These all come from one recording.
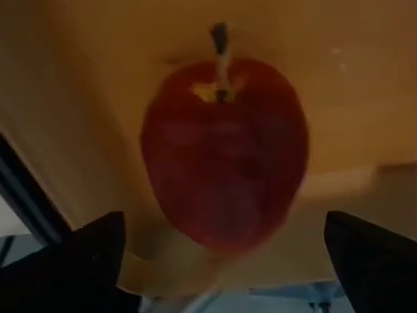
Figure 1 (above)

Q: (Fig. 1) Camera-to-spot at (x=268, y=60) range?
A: 7 inches
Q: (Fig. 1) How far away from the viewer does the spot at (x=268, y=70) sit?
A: 7 inches
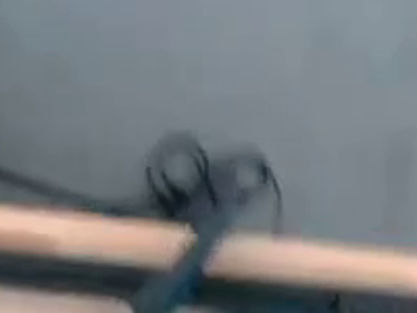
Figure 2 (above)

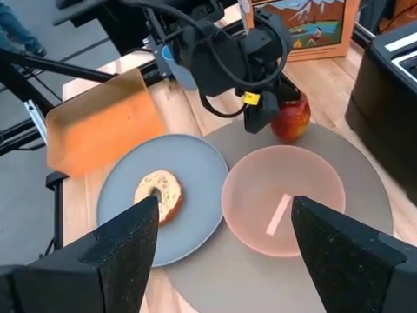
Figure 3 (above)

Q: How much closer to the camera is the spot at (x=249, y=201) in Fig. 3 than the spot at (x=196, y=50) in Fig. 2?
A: 32 inches
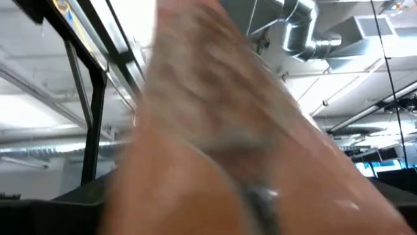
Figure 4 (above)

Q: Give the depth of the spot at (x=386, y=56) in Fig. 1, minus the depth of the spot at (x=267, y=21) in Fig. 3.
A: -7 inches
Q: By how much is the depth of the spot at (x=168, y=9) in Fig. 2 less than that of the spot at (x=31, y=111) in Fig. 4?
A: 90 inches
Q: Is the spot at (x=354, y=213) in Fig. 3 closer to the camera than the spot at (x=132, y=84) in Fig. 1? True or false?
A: false
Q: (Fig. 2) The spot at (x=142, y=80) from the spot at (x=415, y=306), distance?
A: 37 inches
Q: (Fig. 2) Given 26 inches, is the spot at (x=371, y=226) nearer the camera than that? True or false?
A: false
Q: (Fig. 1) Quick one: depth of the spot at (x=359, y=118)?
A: 7 inches
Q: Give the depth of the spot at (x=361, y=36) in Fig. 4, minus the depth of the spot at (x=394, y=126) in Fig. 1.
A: 83 inches
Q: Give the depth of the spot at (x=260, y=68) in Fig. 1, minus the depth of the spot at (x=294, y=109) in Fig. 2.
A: -43 inches
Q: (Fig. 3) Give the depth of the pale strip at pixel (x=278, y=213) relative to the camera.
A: 18 inches
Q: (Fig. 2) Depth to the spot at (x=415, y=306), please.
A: 14 inches
